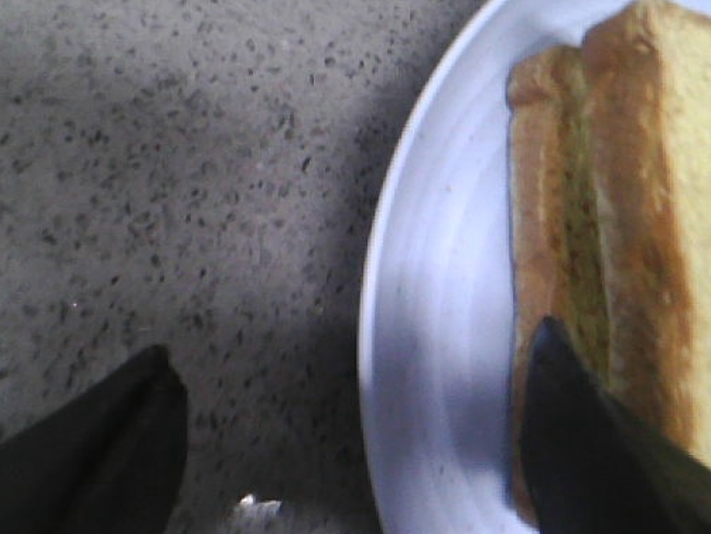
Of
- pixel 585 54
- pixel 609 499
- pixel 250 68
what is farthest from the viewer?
pixel 250 68

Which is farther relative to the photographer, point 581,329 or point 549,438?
point 581,329

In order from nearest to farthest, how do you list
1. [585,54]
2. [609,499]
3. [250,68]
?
[609,499] → [585,54] → [250,68]

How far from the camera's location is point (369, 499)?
17.4 centimetres

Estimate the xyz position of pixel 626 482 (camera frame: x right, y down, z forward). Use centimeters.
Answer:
(3.3, 2.6, 8.4)

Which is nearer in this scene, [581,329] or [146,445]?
[146,445]

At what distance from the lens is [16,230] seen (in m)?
0.151

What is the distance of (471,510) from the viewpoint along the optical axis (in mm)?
176

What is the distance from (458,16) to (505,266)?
72 mm

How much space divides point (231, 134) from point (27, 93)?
44 millimetres

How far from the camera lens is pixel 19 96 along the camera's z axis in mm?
154

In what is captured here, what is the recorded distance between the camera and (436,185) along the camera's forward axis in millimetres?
172

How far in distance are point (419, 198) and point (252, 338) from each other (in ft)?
0.170

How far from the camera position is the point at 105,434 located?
8.5cm

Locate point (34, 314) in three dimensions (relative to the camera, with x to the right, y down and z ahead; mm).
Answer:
(-68, 10, 151)

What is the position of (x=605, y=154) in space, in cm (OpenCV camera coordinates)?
(5.2, -2.3, 14.3)

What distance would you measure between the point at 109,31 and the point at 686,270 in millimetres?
135

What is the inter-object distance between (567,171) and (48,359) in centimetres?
12.5

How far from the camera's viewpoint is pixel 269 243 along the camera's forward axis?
0.558 ft

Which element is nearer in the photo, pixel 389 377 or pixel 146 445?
pixel 146 445

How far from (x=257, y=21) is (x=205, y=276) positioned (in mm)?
65

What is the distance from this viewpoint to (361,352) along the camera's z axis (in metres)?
0.143

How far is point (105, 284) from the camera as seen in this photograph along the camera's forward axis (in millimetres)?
156
